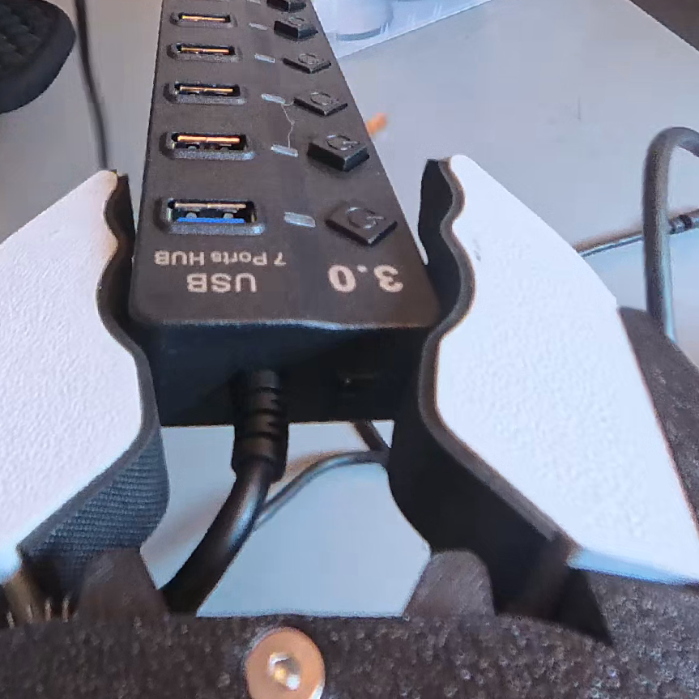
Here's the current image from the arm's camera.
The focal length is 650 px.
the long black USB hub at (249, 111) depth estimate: 12.6 cm
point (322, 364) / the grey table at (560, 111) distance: 33.9 cm
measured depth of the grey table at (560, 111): 37.6 cm
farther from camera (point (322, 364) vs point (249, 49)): Point (249, 49)
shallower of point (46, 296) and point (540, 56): Point (46, 296)
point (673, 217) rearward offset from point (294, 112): 20.3 cm
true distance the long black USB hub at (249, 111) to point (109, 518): 8.6 cm
